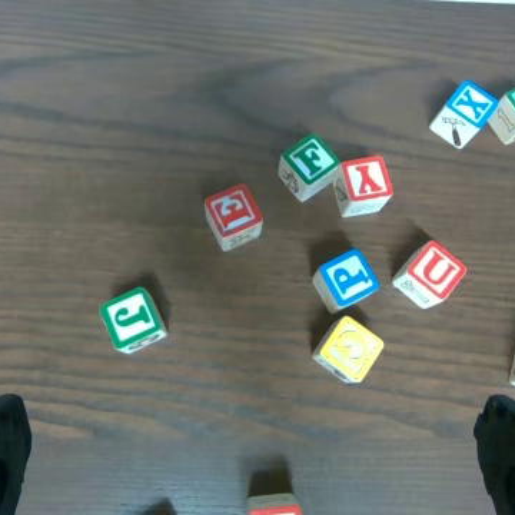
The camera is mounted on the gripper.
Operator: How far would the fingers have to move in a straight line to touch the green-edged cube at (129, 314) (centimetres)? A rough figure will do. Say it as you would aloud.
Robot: twenty centimetres
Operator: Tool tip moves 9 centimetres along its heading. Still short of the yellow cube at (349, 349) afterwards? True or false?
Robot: true
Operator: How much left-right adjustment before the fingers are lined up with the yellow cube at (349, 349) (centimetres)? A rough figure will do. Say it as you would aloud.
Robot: six centimetres right
